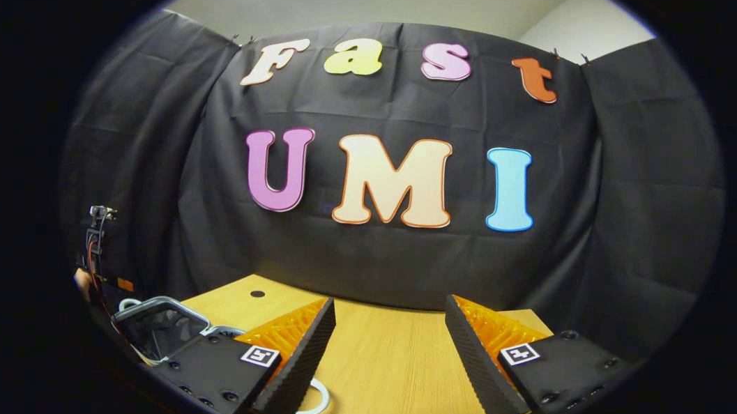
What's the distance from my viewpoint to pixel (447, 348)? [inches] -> Its depth is about 18.6 inches.
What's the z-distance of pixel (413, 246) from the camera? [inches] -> 26.8 inches from the camera.
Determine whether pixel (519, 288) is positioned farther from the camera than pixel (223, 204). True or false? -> False.
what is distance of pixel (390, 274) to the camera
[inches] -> Roughly 27.5 inches from the viewpoint.
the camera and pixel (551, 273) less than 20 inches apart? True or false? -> False.
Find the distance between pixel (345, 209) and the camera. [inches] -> The camera is 27.5 inches from pixel (345, 209).
